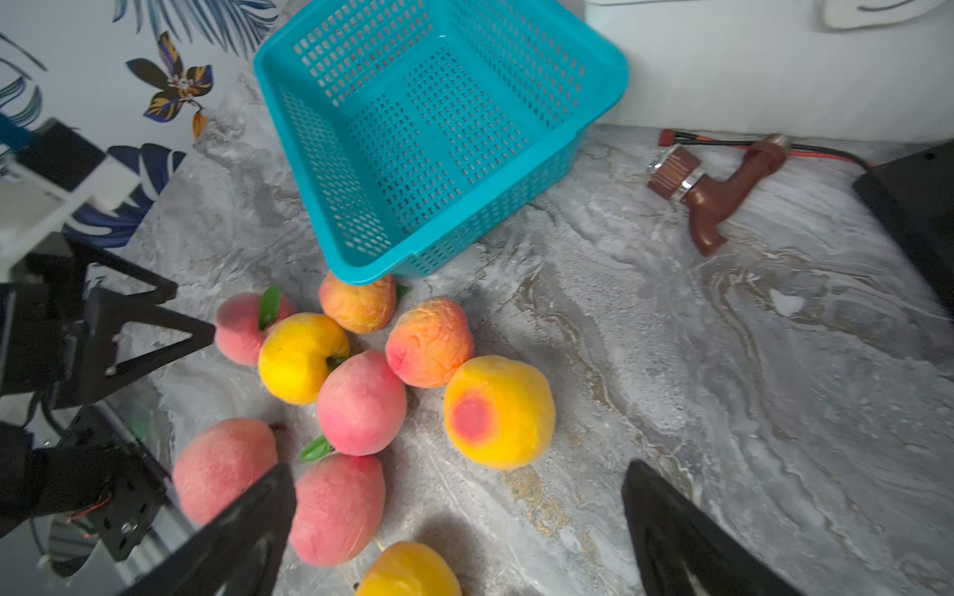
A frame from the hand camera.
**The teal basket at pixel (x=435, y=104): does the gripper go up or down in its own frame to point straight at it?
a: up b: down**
a

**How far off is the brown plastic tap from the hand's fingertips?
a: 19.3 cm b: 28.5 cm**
b

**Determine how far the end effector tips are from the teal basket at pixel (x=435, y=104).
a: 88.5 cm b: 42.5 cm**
b

